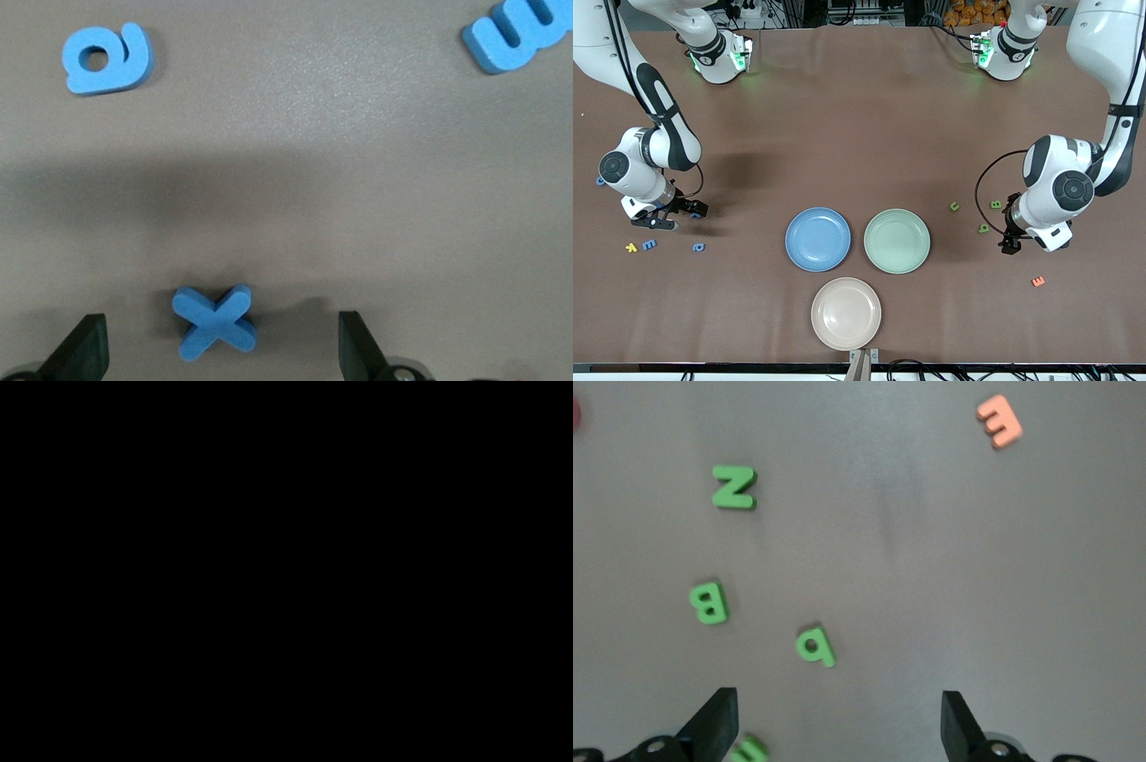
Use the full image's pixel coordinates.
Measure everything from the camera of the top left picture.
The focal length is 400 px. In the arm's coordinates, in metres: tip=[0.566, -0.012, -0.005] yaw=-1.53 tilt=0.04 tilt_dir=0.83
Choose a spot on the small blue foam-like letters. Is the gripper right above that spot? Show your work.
Small blue foam-like letters: pixel (215, 321)
Where the gripper would land: (223, 319)
Error right in the image ≈ -0.003 m
Error up in the image ≈ 0.002 m
Image right, in the arm's axes = (cos(yaw), sin(yaw)) = (cos(-1.53), sin(-1.53)) = (0.041, -0.999)
Image up, in the arm's axes = (-sin(yaw), cos(yaw)) = (0.999, 0.041)
Move = error right × image right + error up × image up = -0.003 × (0.041, -0.999) + 0.002 × (0.999, 0.041) = (0.002, 0.003) m
Goal = tip + move = (0.566, -0.012) + (0.002, 0.003) = (0.568, -0.009) m
Length of the move = √(0.002² + 0.003²) = 0.004 m
Lined up (within 0.02 m)? 0.004 < 0.02, so yes
